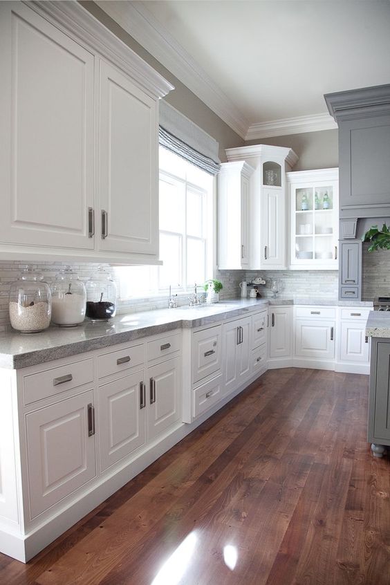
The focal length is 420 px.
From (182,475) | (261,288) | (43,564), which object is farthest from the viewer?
(261,288)

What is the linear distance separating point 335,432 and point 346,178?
304 cm

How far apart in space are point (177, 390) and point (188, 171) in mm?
2435

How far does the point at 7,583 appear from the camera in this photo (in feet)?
5.33

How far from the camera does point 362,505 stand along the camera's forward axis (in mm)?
2207

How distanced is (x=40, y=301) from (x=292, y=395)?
2796 mm

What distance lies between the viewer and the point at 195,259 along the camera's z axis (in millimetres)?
4668

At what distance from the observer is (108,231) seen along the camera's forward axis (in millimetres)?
2395

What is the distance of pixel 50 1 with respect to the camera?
1.89 m

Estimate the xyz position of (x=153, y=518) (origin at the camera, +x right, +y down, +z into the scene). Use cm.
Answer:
(-20, 111, 206)

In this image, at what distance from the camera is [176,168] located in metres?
4.19

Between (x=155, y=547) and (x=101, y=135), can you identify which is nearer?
(x=155, y=547)

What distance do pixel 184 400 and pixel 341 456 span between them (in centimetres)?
112

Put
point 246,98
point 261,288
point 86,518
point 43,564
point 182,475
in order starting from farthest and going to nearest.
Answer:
point 261,288, point 246,98, point 182,475, point 86,518, point 43,564

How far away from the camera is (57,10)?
195cm

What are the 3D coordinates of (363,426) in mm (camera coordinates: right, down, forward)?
(1322, 1051, 3312)

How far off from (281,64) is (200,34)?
3.27 feet

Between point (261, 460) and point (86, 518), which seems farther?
point (261, 460)

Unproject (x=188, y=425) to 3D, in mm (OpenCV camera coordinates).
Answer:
(-48, 982, 3111)

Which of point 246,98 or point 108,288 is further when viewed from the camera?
point 246,98

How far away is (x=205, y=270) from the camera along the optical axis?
4.81 m

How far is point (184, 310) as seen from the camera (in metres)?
3.69

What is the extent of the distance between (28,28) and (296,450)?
9.35ft
